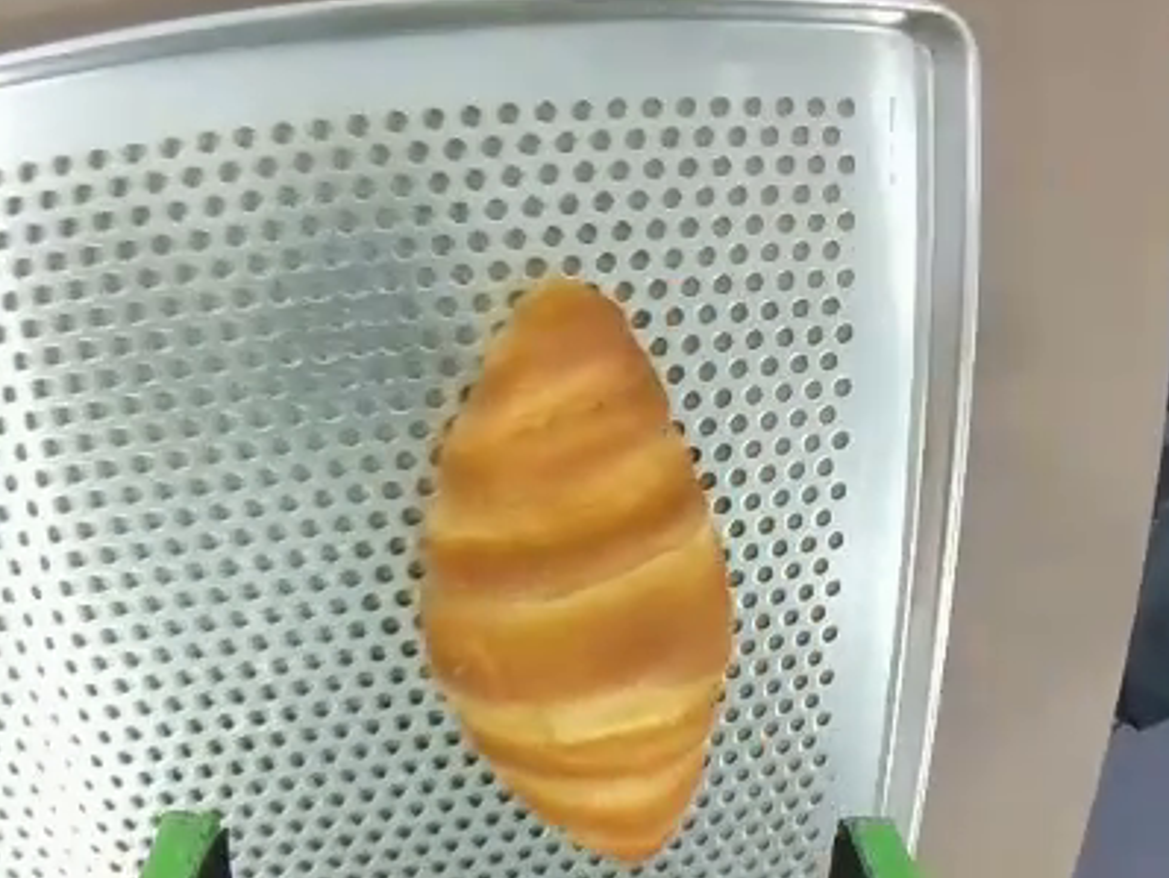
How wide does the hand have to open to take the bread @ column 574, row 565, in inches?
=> 2.6
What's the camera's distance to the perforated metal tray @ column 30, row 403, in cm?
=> 22.5
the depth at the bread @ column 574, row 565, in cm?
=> 21.6
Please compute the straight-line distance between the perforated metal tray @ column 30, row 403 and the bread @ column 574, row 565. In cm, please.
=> 12.9
